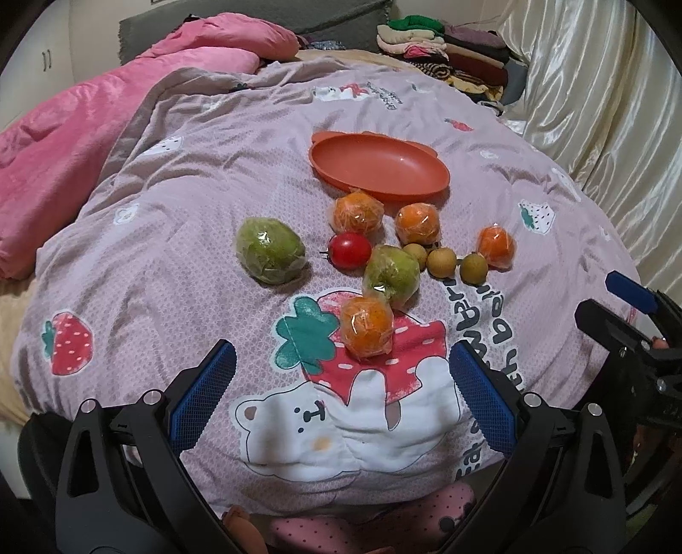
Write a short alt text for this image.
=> Assorted fruit and an orange plate on a patterned bed cover, seen past a gripper's jaws.
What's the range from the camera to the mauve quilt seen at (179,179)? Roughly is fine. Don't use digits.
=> twenty-five centimetres
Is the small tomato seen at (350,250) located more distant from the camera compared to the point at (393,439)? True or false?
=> true
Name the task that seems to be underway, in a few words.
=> Putting fruit on a plate
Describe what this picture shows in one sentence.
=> Black gripper jaws with blue pads reach over a bed where plastic-wrapped green and orange fruits, a red tomato-like item and small brownish round fruits lie beside an orange plate on a pale purple cover printed with a bear and strawberries.
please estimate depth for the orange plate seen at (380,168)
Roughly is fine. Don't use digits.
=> twenty-nine centimetres
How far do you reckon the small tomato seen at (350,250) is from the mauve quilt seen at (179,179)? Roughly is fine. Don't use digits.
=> twenty-two centimetres
